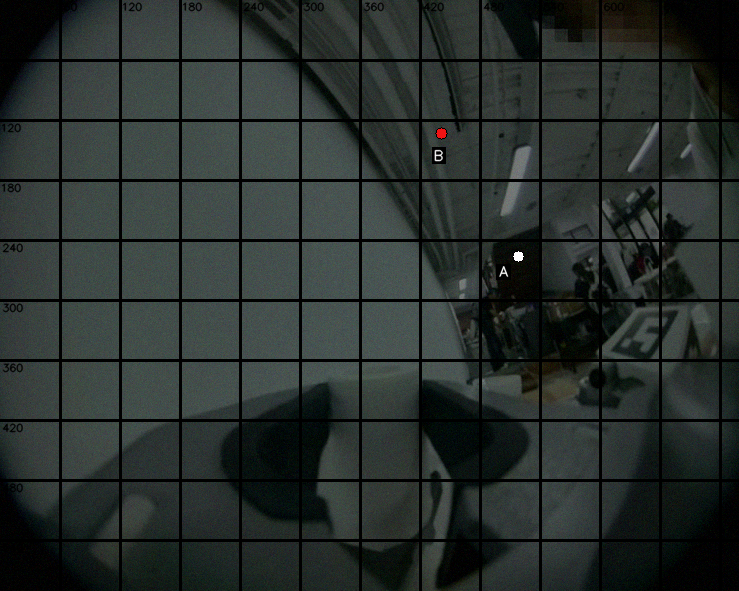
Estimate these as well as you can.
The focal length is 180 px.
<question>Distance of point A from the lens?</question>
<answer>3.03 m</answer>
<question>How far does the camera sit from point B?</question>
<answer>1.03 m</answer>
